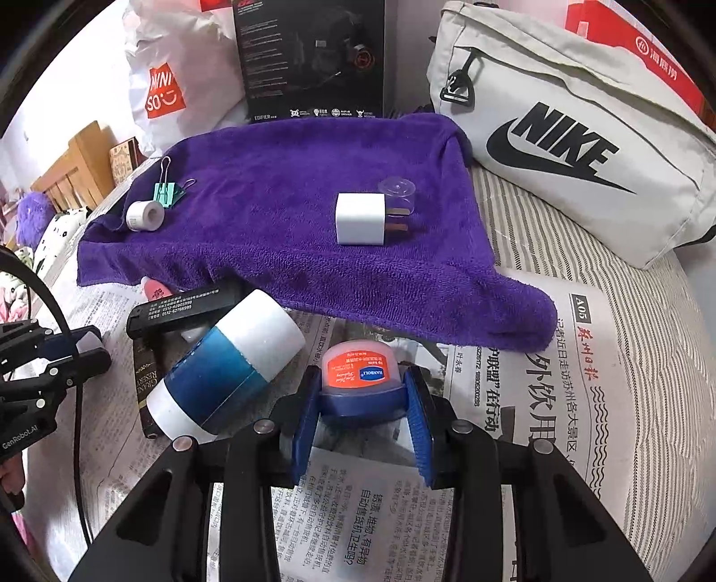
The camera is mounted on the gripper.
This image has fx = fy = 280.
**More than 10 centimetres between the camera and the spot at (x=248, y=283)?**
yes

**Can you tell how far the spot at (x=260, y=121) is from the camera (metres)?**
0.337 metres

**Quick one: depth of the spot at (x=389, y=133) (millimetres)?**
236 millimetres

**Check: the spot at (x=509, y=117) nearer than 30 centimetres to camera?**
yes

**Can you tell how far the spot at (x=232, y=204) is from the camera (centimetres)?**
20.5 centimetres

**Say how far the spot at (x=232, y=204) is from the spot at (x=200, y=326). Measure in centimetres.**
12.6 centimetres

